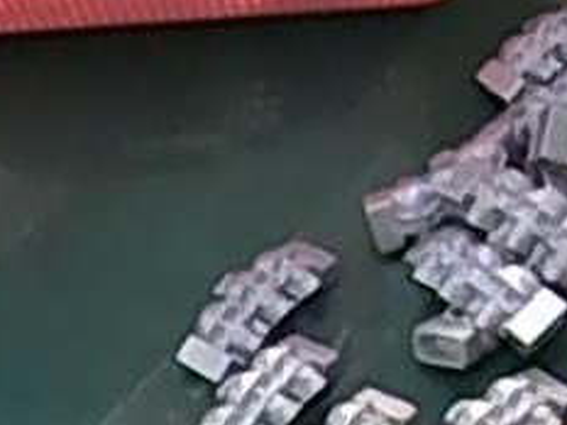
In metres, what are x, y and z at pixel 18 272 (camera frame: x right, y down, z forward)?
(-0.073, 0.016, 0.438)

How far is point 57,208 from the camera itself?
451 mm

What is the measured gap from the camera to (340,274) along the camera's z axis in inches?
16.39

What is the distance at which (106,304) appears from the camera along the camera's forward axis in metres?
0.425

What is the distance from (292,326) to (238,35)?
116 mm

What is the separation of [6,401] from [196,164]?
0.091 meters

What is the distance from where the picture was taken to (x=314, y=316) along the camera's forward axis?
0.411 meters

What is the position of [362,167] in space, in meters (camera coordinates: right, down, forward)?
(0.022, -0.013, 0.451)

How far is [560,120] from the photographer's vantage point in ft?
1.371

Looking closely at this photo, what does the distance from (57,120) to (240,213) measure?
71 mm

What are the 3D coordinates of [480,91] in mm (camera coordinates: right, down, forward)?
(56, -34, 460)

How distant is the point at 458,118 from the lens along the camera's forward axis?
1.514ft

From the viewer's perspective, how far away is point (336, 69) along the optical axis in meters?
0.486

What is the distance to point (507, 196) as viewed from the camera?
1.304 feet

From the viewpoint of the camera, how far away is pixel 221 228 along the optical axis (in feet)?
1.424

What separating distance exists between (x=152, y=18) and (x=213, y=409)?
0.154 metres

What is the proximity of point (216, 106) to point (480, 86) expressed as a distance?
77 mm

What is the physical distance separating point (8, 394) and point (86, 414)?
0.076 ft
